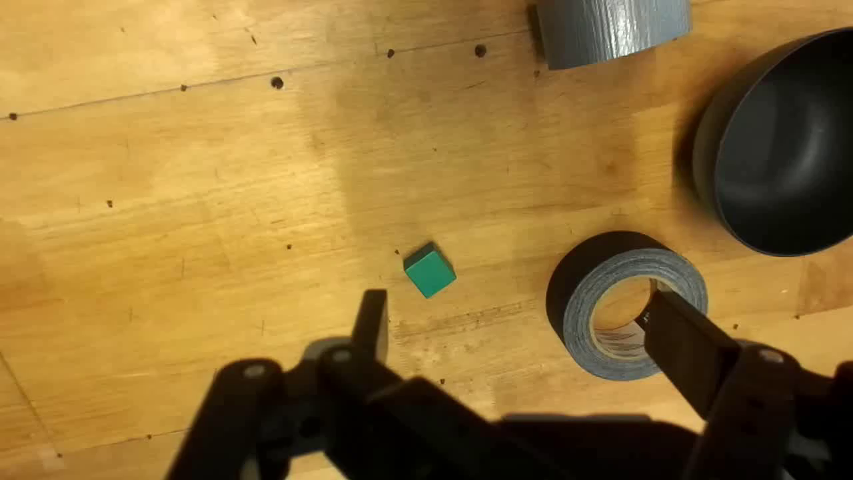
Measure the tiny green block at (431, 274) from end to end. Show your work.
True size ≈ 3.9 cm
Opposite edges: (415, 252), (442, 288)
Size in pixels = √((442 - 415)² + (288 - 252)²) = 45 px
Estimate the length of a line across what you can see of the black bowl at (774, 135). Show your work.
True size ≈ 15.9 cm
Opposite edges: (773, 51), (773, 255)
Size in pixels = 255 - 51 = 204 px
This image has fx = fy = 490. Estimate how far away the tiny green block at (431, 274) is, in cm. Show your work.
Distance = focal length · true size / size in pixels = 490 · 3.9 / 45 = 42.5 cm
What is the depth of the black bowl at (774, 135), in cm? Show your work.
Distance = focal length · true size / size in pixels = 490 · 15.9 / 204 = 38.2 cm
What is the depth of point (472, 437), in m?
0.082
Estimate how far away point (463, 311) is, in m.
0.457
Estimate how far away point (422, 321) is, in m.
0.456
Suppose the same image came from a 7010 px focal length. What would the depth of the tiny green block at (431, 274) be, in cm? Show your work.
Distance = focal length · true size / size in pixels = 7010 · 3.9 / 45 = 607.5 cm
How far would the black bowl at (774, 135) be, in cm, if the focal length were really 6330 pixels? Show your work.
Distance = focal length · true size / size in pixels = 6330 · 15.9 / 204 = 493.4 cm
